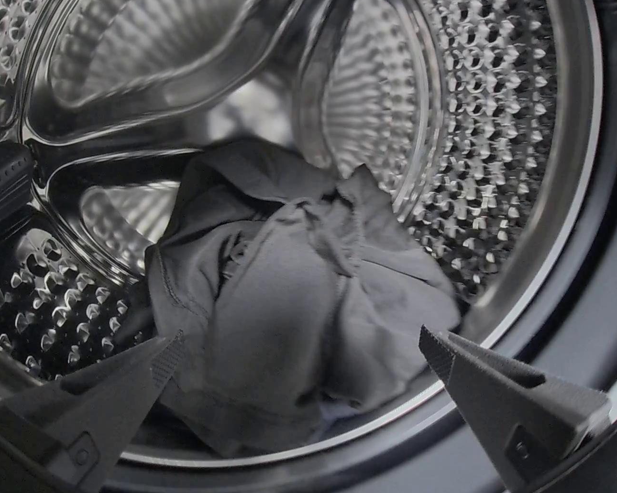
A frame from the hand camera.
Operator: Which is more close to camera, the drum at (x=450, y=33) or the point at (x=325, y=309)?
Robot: The point at (x=325, y=309).
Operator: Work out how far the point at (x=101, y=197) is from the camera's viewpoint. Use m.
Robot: 0.197 metres.
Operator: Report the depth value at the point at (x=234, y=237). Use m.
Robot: 0.149 metres.
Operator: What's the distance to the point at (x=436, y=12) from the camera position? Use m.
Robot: 0.158 metres.
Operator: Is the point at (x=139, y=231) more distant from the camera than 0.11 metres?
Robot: Yes.
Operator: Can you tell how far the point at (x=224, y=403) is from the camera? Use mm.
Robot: 108 millimetres.
